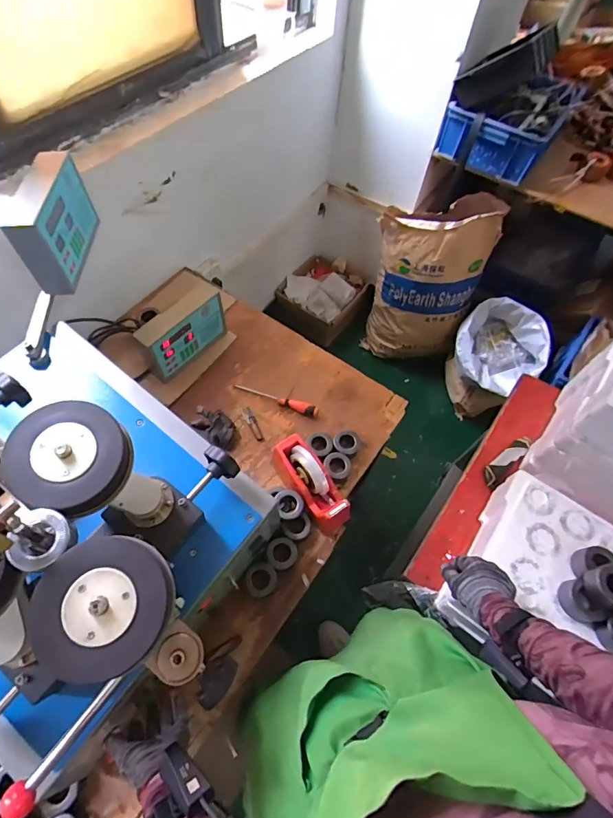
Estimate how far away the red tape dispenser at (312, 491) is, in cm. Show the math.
Opposite edges: (281, 441), (341, 527)
Real size parallel to the image plane ≈ 22.0 cm
Size in the image = √((341 - 281)² + (527 - 441)²) = 105 px
Focal length ≈ 410 px
Distance = focal length × real size / size in the image = 410 × 22.0 / 105 = 85.9 cm
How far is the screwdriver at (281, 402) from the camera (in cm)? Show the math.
Opposite edges: (234, 385), (318, 414)
Real size parallel to the image plane ≈ 21.9 cm
Size in the image = √((318 - 234)² + (414 - 385)²) = 89 px
Distance = focal length × real size / size in the image = 410 × 21.9 / 89 = 100.9 cm
